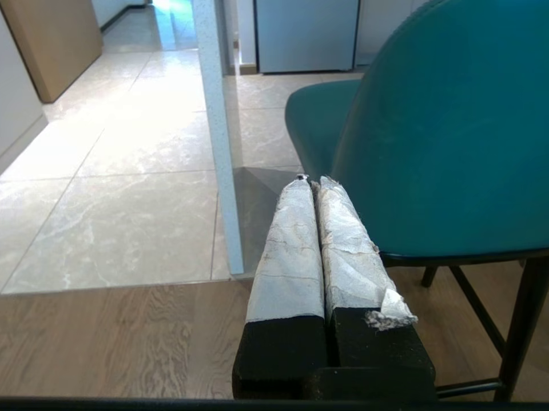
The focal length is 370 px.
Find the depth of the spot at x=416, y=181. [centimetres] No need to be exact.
The depth is 34 centimetres.

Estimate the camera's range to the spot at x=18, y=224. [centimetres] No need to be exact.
Roughly 133 centimetres from the viewpoint.

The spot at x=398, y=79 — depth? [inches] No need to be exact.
The spot at x=398, y=79 sits about 11 inches away.

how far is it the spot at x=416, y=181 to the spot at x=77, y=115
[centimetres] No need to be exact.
Around 211 centimetres.

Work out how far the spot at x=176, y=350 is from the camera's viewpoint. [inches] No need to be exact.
Looks like 37 inches.

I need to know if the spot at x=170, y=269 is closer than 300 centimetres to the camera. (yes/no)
yes

